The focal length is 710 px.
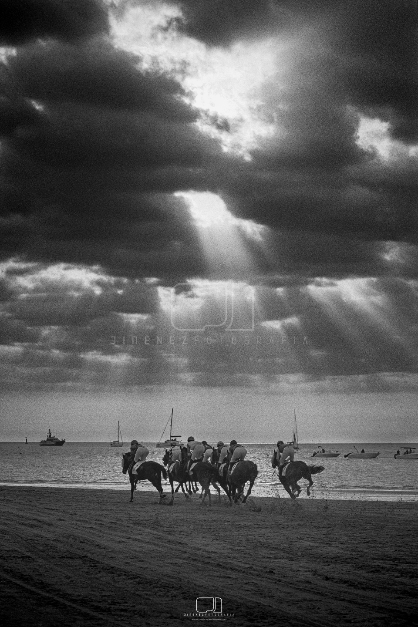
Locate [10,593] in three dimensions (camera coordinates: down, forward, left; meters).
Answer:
(4.27, 10.80, 3.03)

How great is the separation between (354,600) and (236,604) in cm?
178

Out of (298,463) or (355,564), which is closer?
(355,564)

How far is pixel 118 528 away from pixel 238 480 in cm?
847

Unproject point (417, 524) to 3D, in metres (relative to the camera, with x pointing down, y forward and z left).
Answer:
(6.15, 20.58, -6.06)

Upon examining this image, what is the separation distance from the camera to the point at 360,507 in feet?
87.4

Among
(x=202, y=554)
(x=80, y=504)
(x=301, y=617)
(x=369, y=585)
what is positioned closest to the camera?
(x=301, y=617)

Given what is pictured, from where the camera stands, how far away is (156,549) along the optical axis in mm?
15219

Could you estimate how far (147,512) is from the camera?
24250 mm

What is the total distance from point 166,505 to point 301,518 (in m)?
7.24

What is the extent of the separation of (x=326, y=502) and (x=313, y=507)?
234 cm

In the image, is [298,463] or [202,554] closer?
[202,554]

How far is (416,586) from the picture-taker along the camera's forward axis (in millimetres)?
11438

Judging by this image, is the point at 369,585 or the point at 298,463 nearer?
the point at 369,585

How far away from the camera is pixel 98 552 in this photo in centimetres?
1469

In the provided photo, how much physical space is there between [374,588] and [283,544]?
16.5 feet

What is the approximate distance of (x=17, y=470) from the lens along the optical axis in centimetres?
7994

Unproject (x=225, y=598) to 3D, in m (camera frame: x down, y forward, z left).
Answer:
(4.26, 10.55, -0.25)

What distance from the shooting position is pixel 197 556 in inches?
561

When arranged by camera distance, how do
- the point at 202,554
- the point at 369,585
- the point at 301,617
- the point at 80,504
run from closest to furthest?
the point at 301,617 < the point at 369,585 < the point at 202,554 < the point at 80,504

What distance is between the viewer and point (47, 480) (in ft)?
182

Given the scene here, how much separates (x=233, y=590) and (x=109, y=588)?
6.48 feet

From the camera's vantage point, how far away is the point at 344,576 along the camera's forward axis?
40.1 ft
